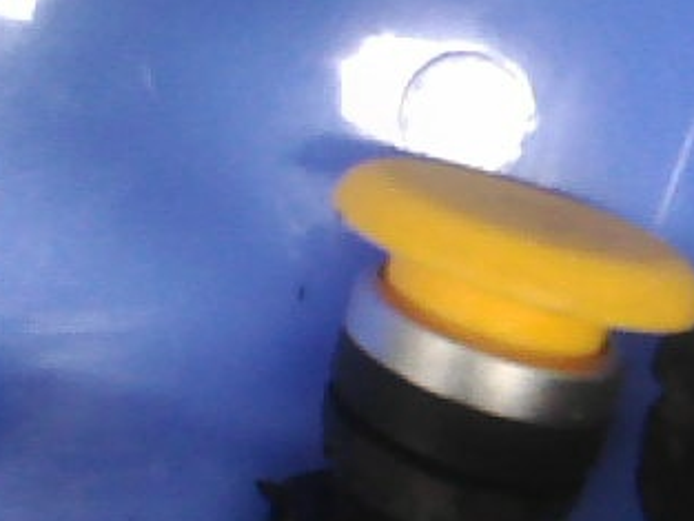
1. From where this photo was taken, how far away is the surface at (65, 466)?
In camera coordinates, the surface at (65, 466) has a depth of 139 mm.
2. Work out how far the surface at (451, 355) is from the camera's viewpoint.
From the viewpoint of this photo, the surface at (451, 355) is 108 mm away.
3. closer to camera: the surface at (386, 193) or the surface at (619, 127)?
Of the surface at (386, 193) and the surface at (619, 127), the one in front from the camera's view is the surface at (386, 193).
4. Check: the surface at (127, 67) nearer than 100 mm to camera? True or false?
False
